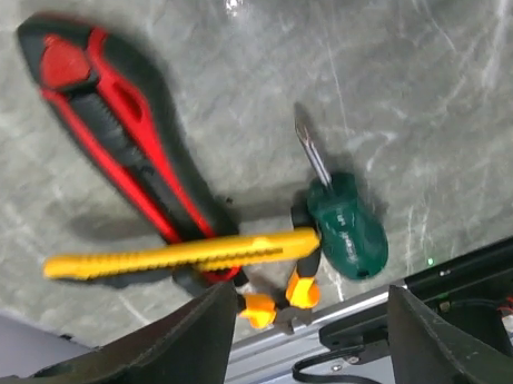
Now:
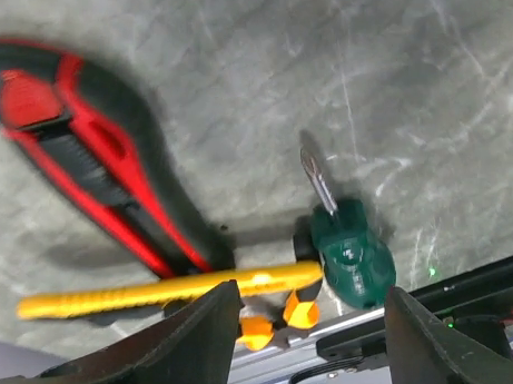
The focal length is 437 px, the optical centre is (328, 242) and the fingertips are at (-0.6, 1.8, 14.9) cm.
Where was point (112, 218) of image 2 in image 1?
[129, 180]
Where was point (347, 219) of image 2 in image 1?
[339, 188]
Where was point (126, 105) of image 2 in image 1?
[143, 70]
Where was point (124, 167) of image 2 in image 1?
[140, 128]
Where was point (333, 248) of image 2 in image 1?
[326, 213]
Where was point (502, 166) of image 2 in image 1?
[482, 142]
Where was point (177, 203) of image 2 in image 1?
[186, 170]
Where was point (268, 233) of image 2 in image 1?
[269, 207]
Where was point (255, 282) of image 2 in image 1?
[255, 247]
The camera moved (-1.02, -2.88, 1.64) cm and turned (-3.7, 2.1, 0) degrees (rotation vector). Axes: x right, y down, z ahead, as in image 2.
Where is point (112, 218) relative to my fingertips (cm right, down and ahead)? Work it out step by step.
Same point in image 1: (129, 180)
Lens distortion: small
With the camera's turn undone = (129, 180) rotated by (3.7, -2.1, 0) degrees = (107, 150)
Disparity in y = 150 - 218 = -68 px
Pixels from centre = 150 - 242 = -92 px
Depth = (focal length · move down - pixels from centre · move ahead) / disparity = (437 · (-2.88) - (-92) · 1.64) / (-68) = (-1258.56 - (-150.88)) / (-68) = -1107.68 / (-68) = 16.3 cm
Right of the camera = (x - centre x) · depth / focal length = (112 - 328) · 16.3 / 437 = -8.1 cm
Down from the camera = (y - centre y) · depth / focal length = (218 - 242) · 16.3 / 437 = -0.9 cm
From the fingertips = (right, down, depth) - fingertips = (-8.1, -0.9, 16.3) - (-0.6, 1.8, 14.9) = (-7.5, -2.7, 1.4) cm
Between the fingers? no
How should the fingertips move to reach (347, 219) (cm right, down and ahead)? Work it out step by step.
Same point in image 1: (339, 188)
Lens distortion: small
With the camera's turn undone = (339, 188) rotated by (3.7, -2.1, 0) degrees = (323, 159)
Disparity in y = 159 - 219 = -60 px
Pixels from centre = 159 - 242 = -83 px
Depth = (focal length · move down - pixels from centre · move ahead) / disparity = (437 · (-2.88) - (-83) · 1.64) / (-60) = (-1258.56 - (-136.12)) / (-60) = -1122.44 / (-60) = 18.7 cm
Right of the camera = (x - centre x) · depth / focal length = (347 - 328) · 18.7 / 437 = 0.8 cm
Down from the camera = (y - centre y) · depth / focal length = (219 - 242) · 18.7 / 437 = -1.0 cm
From the fingertips = (right, down, depth) - fingertips = (0.8, -1.0, 18.7) - (-0.6, 1.8, 14.9) = (1.4, -2.8, 3.8) cm
Between the fingers? no
